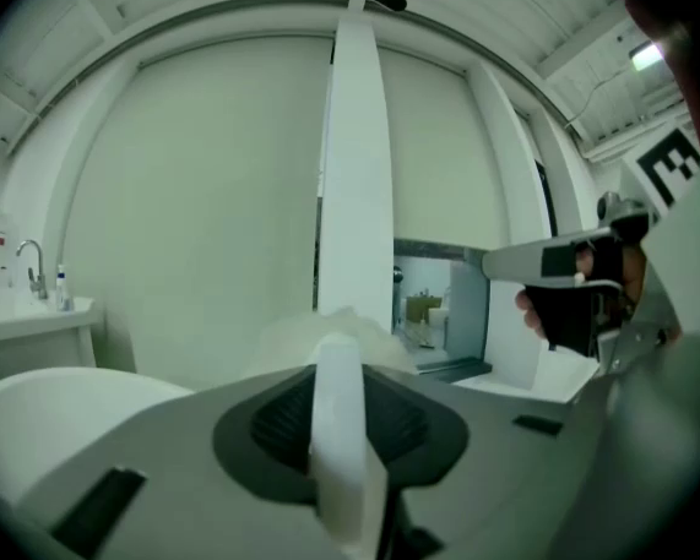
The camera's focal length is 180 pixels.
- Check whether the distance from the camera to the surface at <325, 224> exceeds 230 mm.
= Yes
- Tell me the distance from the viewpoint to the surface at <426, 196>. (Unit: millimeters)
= 717
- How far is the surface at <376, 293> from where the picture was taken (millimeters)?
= 497
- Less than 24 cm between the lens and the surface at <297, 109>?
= No
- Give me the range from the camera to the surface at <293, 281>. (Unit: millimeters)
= 585
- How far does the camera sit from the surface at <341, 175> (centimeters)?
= 48.1
